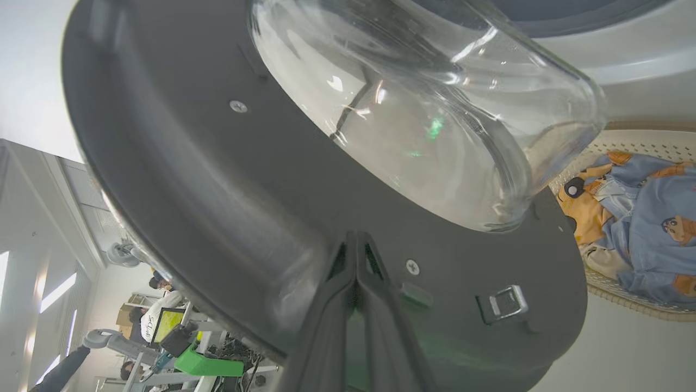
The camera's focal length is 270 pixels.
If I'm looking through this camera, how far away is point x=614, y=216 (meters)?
0.397 meters
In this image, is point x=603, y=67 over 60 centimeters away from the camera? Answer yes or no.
No
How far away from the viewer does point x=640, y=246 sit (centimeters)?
34.8 centimeters
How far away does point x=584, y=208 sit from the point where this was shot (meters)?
0.429 meters
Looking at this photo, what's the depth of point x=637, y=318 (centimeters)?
37.1 centimeters
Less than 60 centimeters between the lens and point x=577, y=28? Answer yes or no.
Yes
